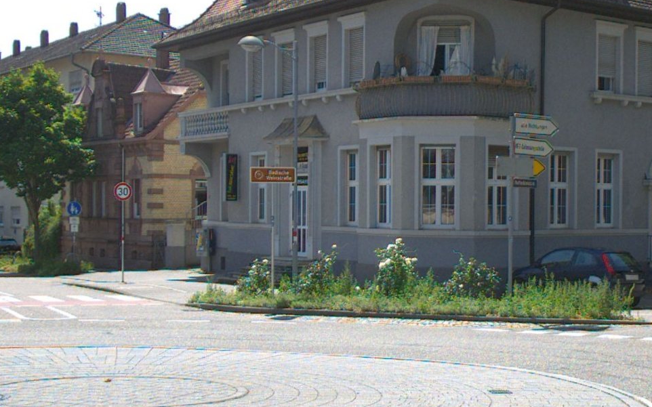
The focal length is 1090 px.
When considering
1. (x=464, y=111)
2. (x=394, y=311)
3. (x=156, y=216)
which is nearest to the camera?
(x=394, y=311)

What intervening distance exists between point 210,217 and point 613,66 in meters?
17.3

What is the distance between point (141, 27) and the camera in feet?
243

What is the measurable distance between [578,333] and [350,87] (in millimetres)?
16269

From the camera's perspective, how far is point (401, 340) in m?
17.3

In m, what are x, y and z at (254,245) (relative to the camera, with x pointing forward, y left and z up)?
(38.03, 2.43, -1.38)

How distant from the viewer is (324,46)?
1358 inches

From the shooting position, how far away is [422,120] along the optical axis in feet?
96.4

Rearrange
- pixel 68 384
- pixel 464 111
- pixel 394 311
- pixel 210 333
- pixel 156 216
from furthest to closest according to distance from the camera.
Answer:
1. pixel 156 216
2. pixel 464 111
3. pixel 394 311
4. pixel 210 333
5. pixel 68 384

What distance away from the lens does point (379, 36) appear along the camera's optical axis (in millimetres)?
31791

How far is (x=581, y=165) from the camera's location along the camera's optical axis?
1274 inches

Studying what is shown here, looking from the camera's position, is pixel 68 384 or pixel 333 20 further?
pixel 333 20

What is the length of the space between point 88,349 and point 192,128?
27.9 metres

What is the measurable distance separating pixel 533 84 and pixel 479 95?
214 centimetres

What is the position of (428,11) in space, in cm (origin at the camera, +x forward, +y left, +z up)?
(3023, -283, 507)

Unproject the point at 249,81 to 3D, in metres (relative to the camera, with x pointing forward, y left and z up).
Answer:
(38.40, 2.64, 4.02)

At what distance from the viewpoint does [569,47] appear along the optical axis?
3209 cm

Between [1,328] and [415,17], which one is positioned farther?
[415,17]

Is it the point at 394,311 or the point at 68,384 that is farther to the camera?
the point at 394,311

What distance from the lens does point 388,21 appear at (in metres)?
31.4

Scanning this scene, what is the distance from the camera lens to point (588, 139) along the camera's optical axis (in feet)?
107

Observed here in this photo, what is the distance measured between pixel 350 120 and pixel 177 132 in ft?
58.9

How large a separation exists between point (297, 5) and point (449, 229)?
932 cm
